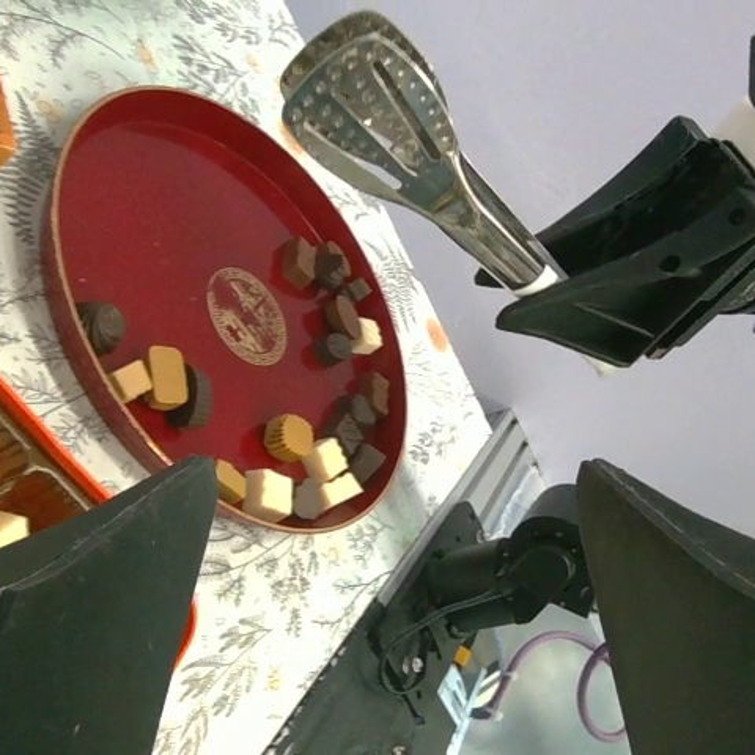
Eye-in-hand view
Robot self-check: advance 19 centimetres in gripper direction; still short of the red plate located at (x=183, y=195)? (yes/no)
Yes.
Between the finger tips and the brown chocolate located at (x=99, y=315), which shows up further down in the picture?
The finger tips.
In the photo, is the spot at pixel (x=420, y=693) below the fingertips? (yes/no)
Yes.
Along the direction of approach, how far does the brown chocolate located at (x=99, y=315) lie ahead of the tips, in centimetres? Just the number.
16
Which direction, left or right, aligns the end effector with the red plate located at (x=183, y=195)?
left
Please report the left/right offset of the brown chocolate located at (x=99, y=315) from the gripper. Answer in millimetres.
148 left
